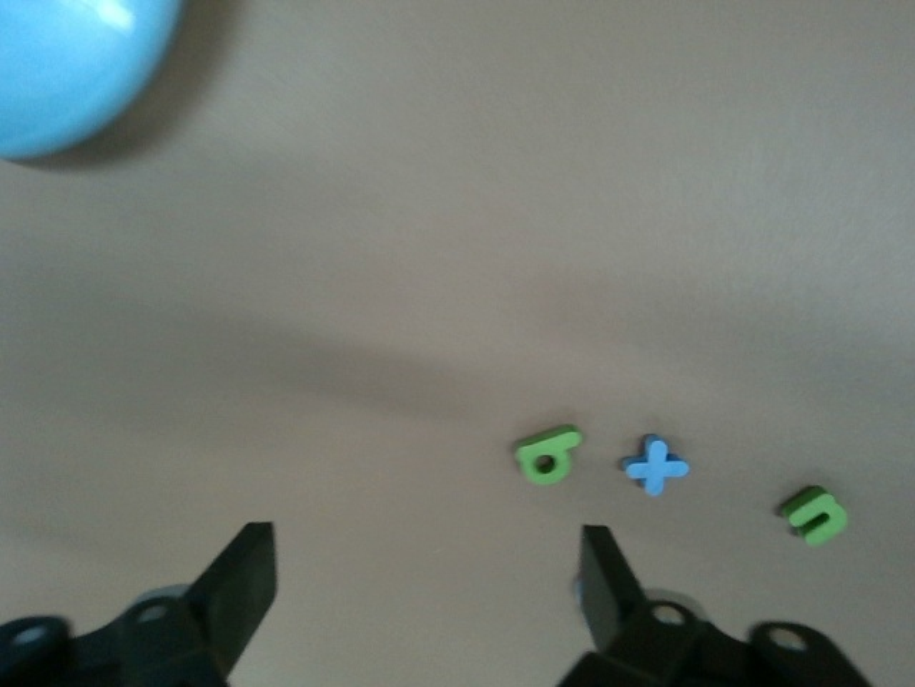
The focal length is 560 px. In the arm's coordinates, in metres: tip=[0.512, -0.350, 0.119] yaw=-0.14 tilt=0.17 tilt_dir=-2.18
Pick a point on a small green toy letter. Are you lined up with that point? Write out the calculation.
Small green toy letter: at (545, 457)
Spot straight below the gripper: (459, 415)
Offset right in the picture: about 0.044 m
Offset up in the picture: about -0.022 m
Picture right, in the arm's axes = (cos(yaw), sin(yaw)) = (cos(-0.14), sin(-0.14)) = (0.990, -0.140)
Picture up, in the arm's axes = (-sin(yaw), cos(yaw)) = (0.140, 0.990)
Move = offset right * picture right + offset up * picture up = 0.044 * (0.990, -0.140) + (-0.022) * (0.140, 0.990) = (0.040, -0.028) m
New position = tip + move = (0.512, -0.350) + (0.040, -0.028) = (0.552, -0.378) m
Length of the move = sqrt(0.040^2 + (-0.028)^2) = 0.049 m
Lined up (within 0.02 m)? 0.049 >= 0.02, so no
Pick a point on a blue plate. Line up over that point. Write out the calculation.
Blue plate: at (77, 57)
Spot straight below the gripper: (459, 415)
Offset right in the picture: about -0.165 m
Offset up in the picture: about 0.171 m
Picture right, in the arm's axes = (cos(yaw), sin(yaw)) = (cos(-0.14), sin(-0.14)) = (0.990, -0.140)
Picture up, in the arm's axes = (-sin(yaw), cos(yaw)) = (0.140, 0.990)
Move = offset right * picture right + offset up * picture up = -0.165 * (0.990, -0.140) + 0.171 * (0.140, 0.990) = (-0.139, 0.192) m
New position = tip + move = (0.512, -0.350) + (-0.139, 0.192) = (0.373, -0.158) m
Length of the move = sqrt((-0.139)^2 + 0.192^2) = 0.237 m
Lined up already (within 0.02 m)? 0.237 >= 0.02, so no
